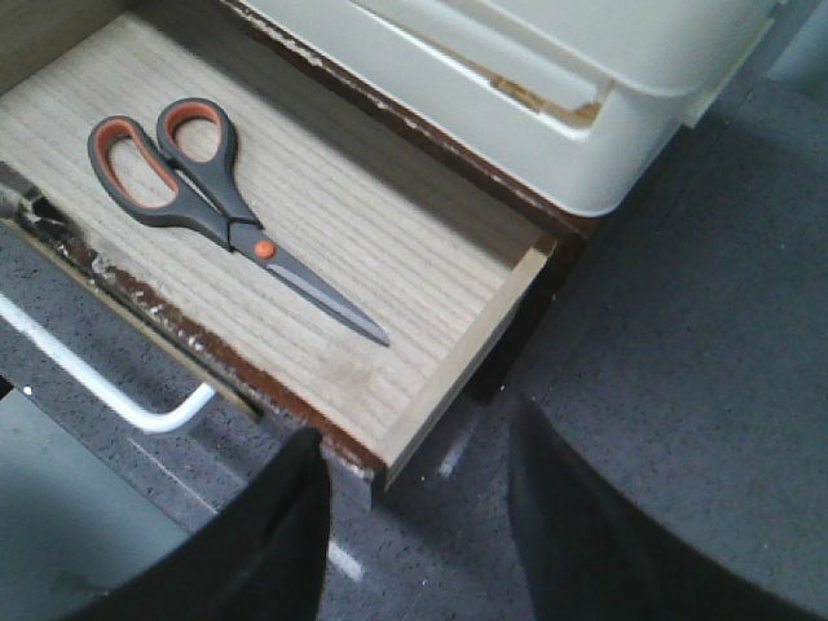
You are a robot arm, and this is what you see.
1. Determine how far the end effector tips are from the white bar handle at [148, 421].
17.3 centimeters
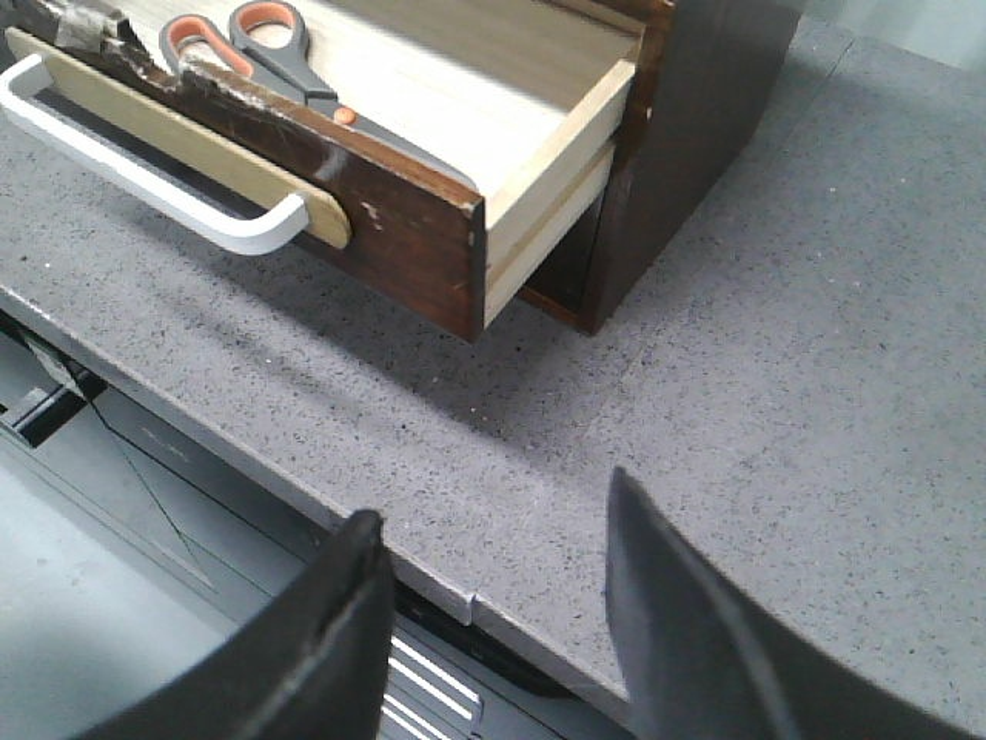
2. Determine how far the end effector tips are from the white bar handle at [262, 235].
20.8 centimeters
